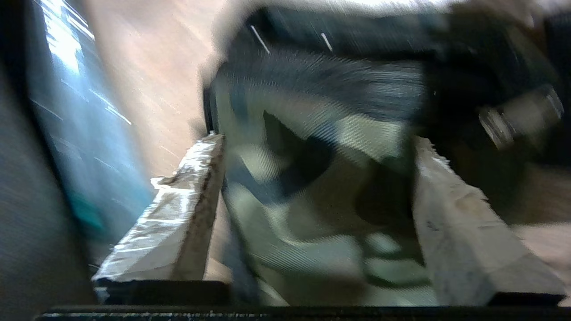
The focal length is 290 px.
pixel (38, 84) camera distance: 430 mm
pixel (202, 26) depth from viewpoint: 364 mm
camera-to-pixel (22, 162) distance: 429 mm
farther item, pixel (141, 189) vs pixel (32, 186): Pixel (141, 189)
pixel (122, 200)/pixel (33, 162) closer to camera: Pixel (33, 162)
